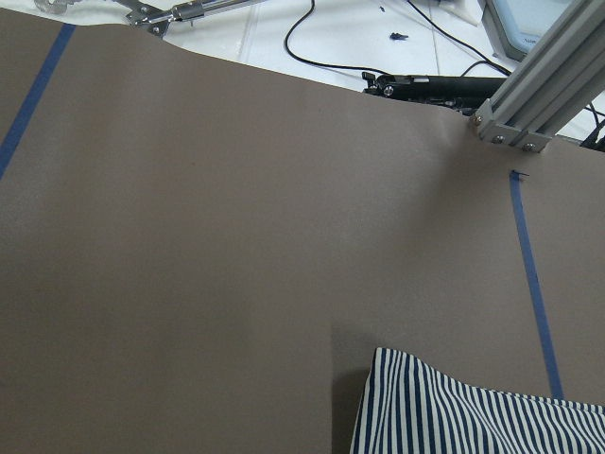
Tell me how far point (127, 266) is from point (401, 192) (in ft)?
0.705

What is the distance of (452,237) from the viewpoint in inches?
13.75

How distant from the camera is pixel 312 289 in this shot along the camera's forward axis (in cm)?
30.0

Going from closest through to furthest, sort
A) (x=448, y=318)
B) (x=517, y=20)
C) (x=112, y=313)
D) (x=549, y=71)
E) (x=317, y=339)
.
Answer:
(x=112, y=313) → (x=317, y=339) → (x=448, y=318) → (x=549, y=71) → (x=517, y=20)

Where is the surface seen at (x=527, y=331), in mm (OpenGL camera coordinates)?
(165, -75, -324)

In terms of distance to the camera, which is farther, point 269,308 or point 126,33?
point 126,33

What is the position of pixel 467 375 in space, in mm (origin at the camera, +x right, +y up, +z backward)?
(112, -99, -298)

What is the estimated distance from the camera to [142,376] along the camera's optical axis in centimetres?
24.9

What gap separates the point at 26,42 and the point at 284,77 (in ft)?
0.671

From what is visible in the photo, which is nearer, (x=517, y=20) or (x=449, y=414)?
(x=449, y=414)

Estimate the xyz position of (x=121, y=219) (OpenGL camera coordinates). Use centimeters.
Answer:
(-12.0, 0.6, -29.0)

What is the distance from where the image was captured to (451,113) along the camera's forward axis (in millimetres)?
417

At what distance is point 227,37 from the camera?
54.4cm

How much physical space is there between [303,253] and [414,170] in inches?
5.19

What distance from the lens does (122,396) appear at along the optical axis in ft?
0.794

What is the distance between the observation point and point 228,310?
11.00 inches

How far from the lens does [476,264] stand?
13.48 inches

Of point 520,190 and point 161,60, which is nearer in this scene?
point 161,60

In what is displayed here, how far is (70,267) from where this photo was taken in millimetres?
268

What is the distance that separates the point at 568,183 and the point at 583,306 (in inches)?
4.99

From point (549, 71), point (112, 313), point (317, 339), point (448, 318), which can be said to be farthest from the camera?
point (549, 71)

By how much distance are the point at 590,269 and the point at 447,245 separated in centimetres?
13.2

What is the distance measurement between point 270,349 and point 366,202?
0.139 m
